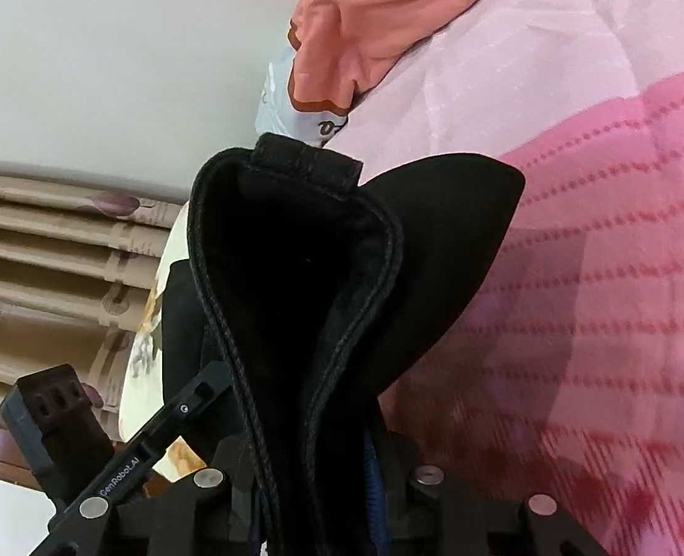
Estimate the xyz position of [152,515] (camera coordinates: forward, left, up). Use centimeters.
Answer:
(6.7, 4.3, -5.4)

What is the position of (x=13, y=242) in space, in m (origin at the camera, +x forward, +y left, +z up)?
(0.782, 0.920, 0.122)

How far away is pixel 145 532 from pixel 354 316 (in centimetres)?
7.2

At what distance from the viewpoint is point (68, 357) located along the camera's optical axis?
85.7 cm

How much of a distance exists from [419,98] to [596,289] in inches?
8.41

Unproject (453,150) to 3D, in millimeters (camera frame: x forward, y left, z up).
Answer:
(232, -73, 83)

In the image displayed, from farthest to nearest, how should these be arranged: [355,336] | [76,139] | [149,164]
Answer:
[149,164], [76,139], [355,336]

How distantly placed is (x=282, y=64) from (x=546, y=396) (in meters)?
0.467

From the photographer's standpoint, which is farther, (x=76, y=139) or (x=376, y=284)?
(x=76, y=139)

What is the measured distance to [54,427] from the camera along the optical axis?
0.604 ft

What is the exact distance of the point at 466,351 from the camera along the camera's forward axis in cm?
18.9

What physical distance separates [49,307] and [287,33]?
908 millimetres

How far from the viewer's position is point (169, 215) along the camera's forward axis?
1011mm

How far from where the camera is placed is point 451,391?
19.2 cm

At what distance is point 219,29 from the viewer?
0.453 meters

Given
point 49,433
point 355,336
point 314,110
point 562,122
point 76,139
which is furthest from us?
point 76,139

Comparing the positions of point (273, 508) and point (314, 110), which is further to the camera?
point (314, 110)

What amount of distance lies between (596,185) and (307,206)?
0.123 m

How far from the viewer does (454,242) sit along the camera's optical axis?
0.112 m

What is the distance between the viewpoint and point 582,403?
12.1cm

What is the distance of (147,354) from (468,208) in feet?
2.523

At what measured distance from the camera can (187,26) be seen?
440mm

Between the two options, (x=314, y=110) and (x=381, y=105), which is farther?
(x=314, y=110)
